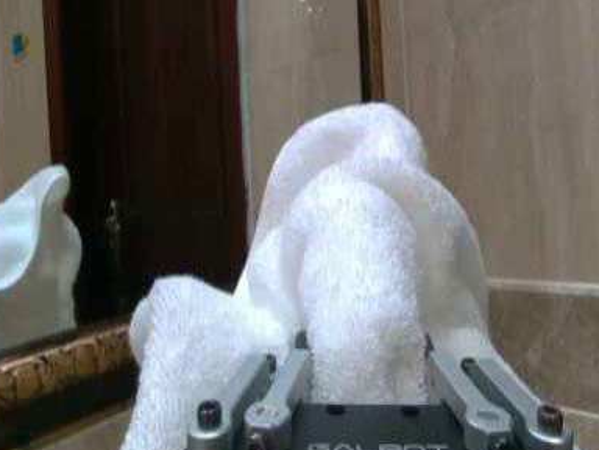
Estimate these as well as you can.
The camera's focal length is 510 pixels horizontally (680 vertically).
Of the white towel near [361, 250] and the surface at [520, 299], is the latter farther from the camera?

Yep

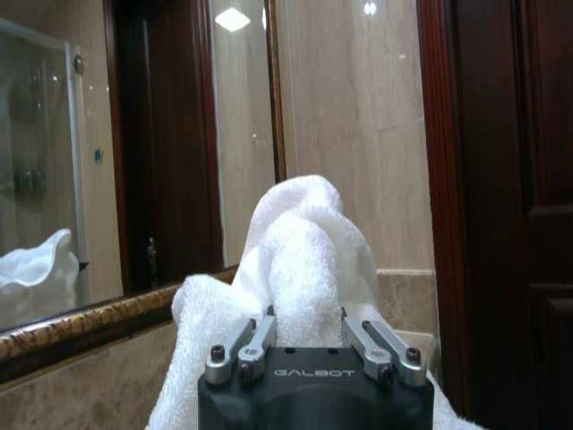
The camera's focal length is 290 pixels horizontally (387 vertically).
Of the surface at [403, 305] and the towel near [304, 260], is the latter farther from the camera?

Nope

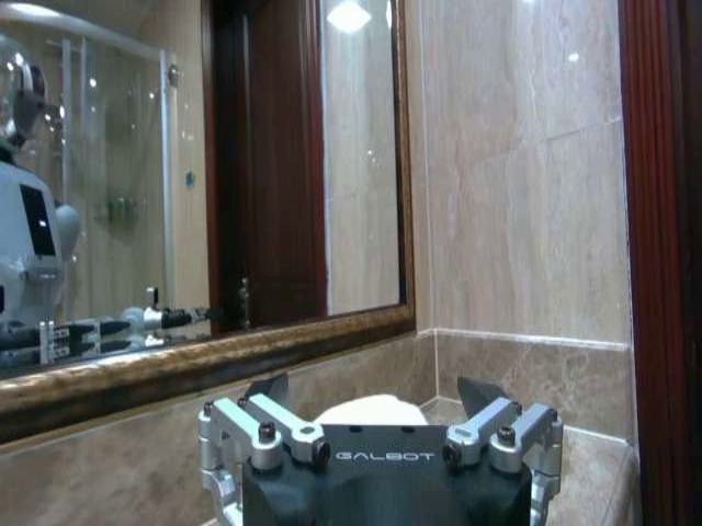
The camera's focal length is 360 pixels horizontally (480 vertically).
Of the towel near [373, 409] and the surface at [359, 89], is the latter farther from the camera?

Yep

